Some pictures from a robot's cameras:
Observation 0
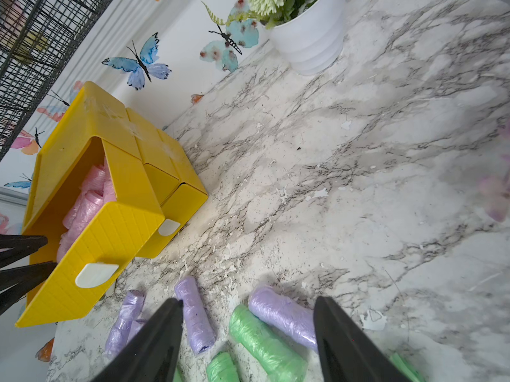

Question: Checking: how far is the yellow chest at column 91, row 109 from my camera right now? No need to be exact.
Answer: Its depth is about 0.30 m.

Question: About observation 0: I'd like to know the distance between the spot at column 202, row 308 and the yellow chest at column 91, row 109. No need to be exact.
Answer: Approximately 0.33 m.

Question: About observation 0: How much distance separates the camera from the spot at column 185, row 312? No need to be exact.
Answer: I'd estimate 0.34 m.

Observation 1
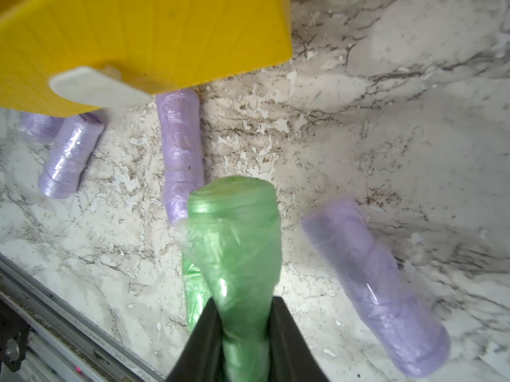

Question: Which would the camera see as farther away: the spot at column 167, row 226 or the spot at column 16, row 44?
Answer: The spot at column 167, row 226 sits farther back.

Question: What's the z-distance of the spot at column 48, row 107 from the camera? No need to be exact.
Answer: The spot at column 48, row 107 sits about 0.13 m away.

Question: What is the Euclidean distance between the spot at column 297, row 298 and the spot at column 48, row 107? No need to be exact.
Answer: Estimated: 0.22 m.

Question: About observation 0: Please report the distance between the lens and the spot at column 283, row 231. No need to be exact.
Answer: Roughly 0.33 m from the viewpoint.

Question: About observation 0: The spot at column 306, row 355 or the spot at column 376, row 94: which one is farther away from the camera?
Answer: The spot at column 376, row 94 is more distant.

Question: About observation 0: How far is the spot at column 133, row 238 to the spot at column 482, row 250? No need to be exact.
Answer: It's about 0.37 m.

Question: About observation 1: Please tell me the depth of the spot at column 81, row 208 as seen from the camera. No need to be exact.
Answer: About 0.26 m.

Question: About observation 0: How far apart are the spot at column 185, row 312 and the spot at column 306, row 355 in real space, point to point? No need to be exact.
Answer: The distance is about 0.19 m.

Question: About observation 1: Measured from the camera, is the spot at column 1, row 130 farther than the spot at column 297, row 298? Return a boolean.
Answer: True

